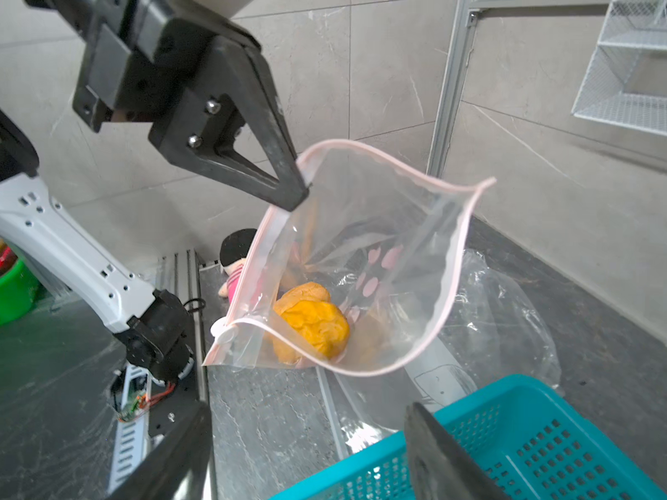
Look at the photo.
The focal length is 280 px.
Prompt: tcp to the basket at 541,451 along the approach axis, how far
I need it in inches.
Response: 5.2

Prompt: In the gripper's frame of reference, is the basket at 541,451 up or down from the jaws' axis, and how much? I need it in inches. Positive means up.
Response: -9.5

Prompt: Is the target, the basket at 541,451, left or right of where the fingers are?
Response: right

